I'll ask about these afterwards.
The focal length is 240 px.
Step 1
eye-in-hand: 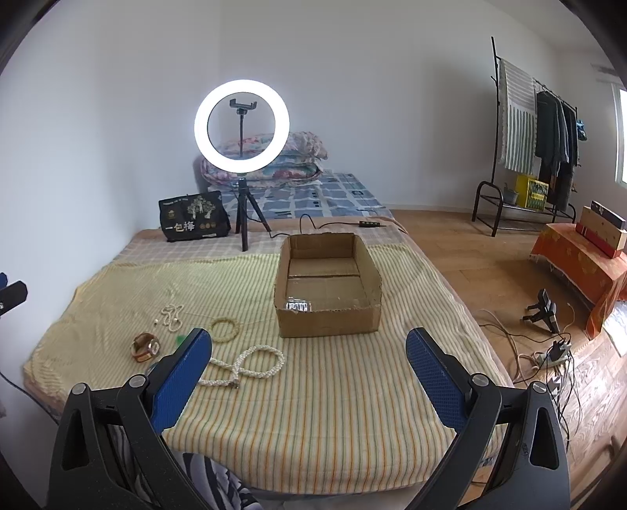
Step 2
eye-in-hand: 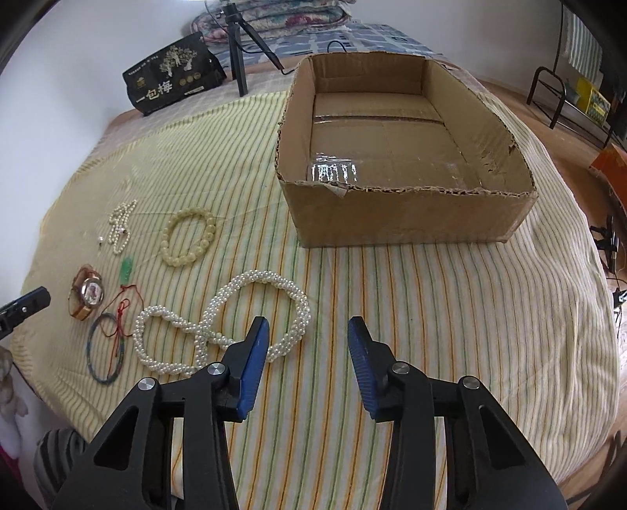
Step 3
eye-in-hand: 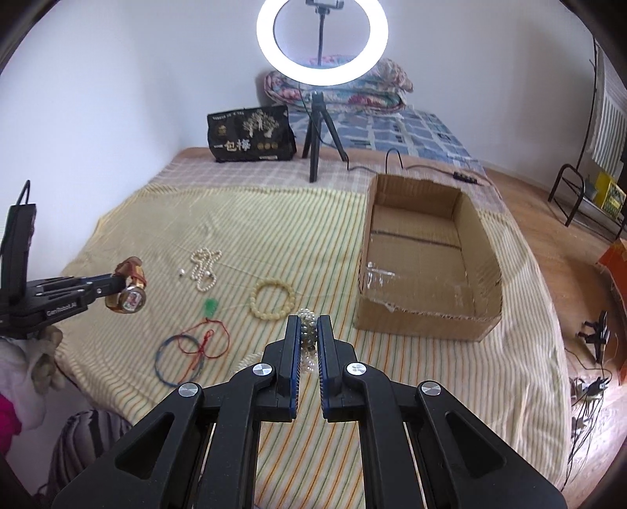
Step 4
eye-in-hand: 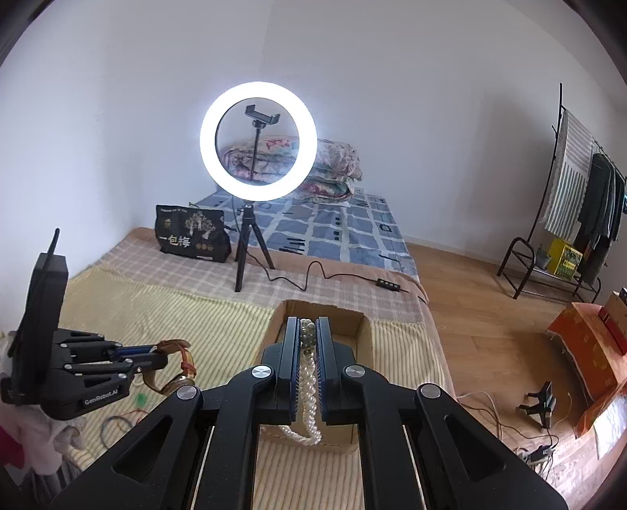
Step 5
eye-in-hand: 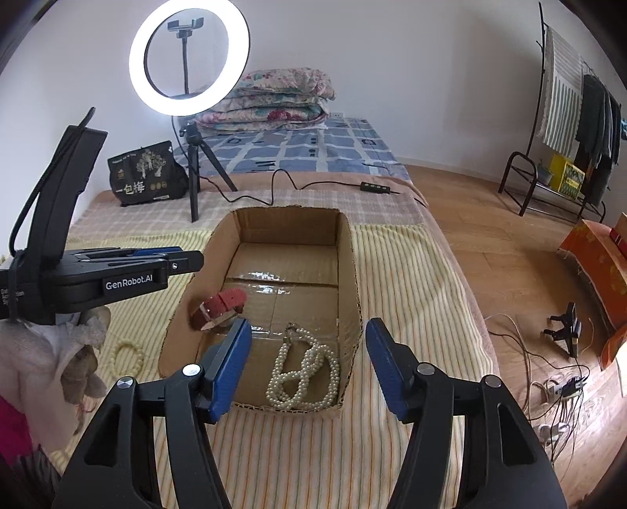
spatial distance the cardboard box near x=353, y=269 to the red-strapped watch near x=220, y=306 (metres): 0.143
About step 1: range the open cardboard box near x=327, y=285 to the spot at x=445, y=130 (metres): 1.916
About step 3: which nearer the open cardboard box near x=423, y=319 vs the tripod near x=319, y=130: open cardboard box
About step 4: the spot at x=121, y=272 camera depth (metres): 0.521
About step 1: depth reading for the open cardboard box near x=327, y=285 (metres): 0.486
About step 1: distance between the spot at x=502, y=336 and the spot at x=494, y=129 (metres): 1.945
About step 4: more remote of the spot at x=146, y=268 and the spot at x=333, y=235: spot at x=333, y=235
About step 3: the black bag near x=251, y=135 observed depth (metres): 0.552
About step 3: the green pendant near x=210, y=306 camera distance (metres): 0.289
